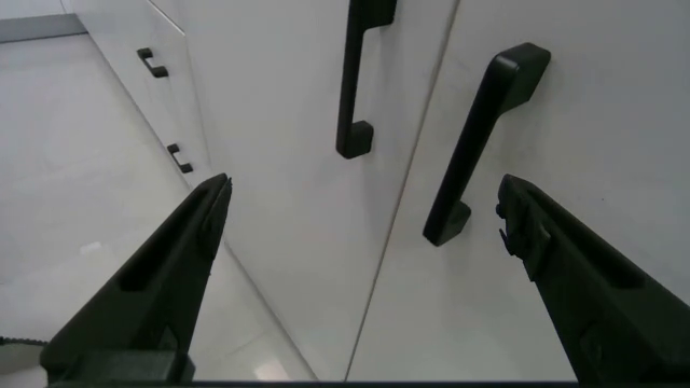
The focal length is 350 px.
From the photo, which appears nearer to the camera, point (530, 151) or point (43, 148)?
point (530, 151)

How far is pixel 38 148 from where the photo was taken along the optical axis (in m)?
1.066

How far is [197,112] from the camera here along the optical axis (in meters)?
0.549

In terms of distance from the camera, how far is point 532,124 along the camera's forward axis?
0.131m

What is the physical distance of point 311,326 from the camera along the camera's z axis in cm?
46.9

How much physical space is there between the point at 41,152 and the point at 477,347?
131.9cm

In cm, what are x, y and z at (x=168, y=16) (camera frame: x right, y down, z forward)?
(-23.9, -24.8, 48.2)

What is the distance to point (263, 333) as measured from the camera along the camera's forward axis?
2.319 feet

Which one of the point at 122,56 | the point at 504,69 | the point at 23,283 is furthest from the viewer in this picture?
the point at 122,56

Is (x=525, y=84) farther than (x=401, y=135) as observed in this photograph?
No

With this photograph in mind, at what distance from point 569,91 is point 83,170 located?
47.52 inches

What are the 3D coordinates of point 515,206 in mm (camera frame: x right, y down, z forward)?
(54, 4, 107)

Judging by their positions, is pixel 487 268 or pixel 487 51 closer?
pixel 487 51

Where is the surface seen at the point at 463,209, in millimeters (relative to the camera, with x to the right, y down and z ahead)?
(59, 7, 169)

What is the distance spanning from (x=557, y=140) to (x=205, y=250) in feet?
0.412

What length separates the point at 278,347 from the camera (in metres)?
0.688

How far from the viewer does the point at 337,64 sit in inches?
8.11

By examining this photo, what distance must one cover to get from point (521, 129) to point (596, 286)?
0.079m

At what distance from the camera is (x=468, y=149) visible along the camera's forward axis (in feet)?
0.406

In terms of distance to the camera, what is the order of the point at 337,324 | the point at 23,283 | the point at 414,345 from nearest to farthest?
1. the point at 414,345
2. the point at 337,324
3. the point at 23,283

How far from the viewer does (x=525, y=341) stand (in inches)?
6.63

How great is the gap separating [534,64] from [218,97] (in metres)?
0.395

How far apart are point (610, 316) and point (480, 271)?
109 mm
